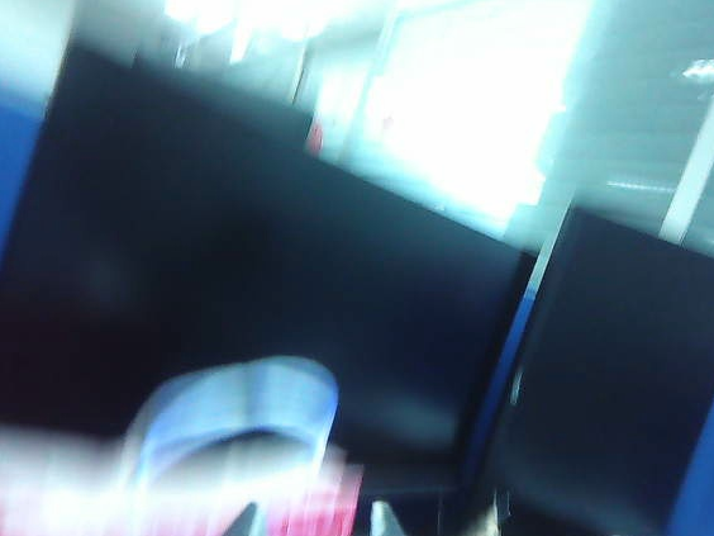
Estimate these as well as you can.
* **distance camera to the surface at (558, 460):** 0.782 m
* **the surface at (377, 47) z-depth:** 3.010 m
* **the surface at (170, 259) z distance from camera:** 0.484 m
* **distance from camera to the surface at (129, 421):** 0.500 m
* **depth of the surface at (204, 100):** 0.473 m
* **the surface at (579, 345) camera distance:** 0.763 m
